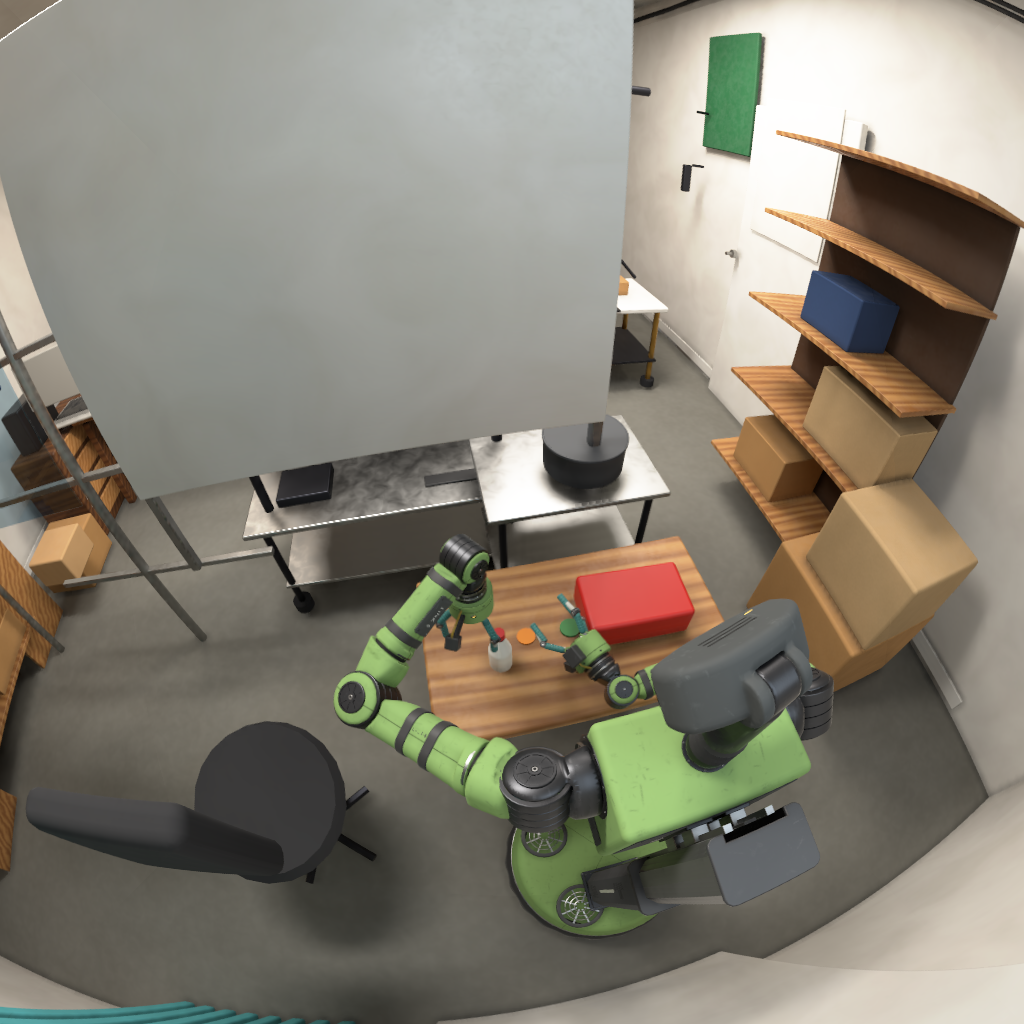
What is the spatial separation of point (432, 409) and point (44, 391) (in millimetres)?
2485

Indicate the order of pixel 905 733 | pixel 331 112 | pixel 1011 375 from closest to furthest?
pixel 331 112
pixel 1011 375
pixel 905 733

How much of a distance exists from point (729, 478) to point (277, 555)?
2379mm

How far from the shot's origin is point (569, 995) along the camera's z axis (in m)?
0.990

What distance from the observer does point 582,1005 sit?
35.29 inches

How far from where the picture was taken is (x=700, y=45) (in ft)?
6.877

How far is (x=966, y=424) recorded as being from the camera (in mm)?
1367

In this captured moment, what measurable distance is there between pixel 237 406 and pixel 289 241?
1.493ft

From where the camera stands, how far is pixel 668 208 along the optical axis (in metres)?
3.303

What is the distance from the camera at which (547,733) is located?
5.499 ft

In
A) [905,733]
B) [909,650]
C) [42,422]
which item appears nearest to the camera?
[42,422]

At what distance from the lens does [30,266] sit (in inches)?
25.56

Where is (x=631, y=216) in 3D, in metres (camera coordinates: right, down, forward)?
(1.133, -2.801, 3.954)

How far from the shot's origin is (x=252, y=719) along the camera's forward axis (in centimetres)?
167.8

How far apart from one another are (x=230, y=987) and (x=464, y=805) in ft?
3.860

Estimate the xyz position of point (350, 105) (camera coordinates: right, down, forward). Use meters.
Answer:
(-0.316, -0.796, 0.686)

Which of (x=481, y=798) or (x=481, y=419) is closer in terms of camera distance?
(x=481, y=798)

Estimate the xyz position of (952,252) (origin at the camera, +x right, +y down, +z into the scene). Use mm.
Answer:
(1550, -913, 1040)

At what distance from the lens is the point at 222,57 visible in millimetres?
527

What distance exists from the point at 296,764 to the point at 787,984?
4.338 feet

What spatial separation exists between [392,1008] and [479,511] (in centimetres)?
204.0

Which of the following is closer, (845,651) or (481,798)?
(481,798)
